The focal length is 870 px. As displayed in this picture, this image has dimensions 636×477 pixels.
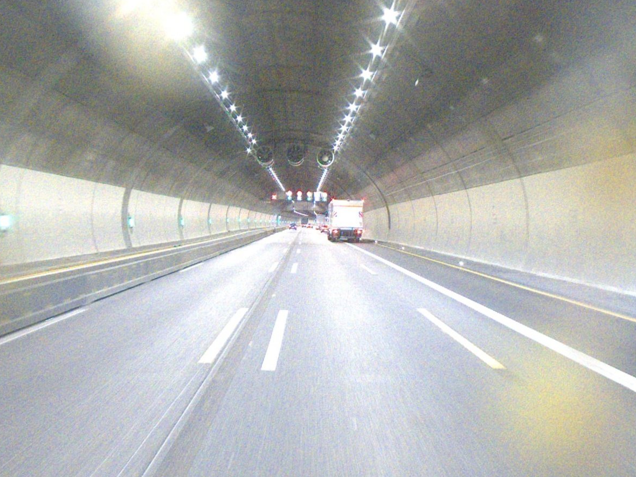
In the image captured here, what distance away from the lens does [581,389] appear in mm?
8163

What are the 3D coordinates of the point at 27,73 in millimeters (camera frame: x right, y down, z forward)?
(-8007, -4328, 23989)

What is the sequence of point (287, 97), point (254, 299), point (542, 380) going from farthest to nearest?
point (287, 97) → point (254, 299) → point (542, 380)

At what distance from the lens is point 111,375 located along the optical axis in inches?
340

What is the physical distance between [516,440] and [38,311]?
8.78 m

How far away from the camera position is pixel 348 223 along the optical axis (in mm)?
71537

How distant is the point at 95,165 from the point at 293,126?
27259 mm

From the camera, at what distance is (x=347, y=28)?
96.6ft

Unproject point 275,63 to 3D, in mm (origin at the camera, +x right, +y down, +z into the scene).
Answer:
(-1831, -7244, 37682)

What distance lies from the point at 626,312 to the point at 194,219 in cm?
6103

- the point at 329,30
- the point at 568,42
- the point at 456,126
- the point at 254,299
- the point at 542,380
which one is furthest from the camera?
the point at 456,126

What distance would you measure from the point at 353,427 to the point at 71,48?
2072cm

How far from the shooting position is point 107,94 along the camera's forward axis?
31.4 metres

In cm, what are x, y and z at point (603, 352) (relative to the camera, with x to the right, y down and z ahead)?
(353, 134, 1073)

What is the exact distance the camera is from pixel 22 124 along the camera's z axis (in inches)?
1042

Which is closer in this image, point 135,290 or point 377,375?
point 377,375

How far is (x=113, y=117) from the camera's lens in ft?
113

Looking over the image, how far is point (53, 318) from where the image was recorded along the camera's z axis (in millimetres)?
13643

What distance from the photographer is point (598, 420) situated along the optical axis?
272 inches

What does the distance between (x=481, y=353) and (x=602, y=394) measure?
2569 millimetres

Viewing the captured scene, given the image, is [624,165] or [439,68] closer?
[624,165]

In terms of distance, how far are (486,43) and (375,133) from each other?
2713cm

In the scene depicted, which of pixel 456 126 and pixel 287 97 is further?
pixel 287 97
